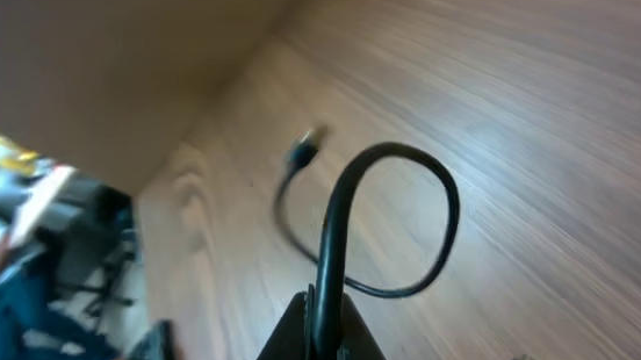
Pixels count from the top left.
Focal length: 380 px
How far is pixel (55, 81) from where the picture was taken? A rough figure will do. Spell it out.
seven hundred ten millimetres
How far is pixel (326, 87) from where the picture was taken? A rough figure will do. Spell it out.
five hundred ninety-four millimetres
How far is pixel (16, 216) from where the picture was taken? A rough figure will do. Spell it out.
two thousand fifty millimetres
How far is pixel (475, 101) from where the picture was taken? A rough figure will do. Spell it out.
four hundred twelve millimetres
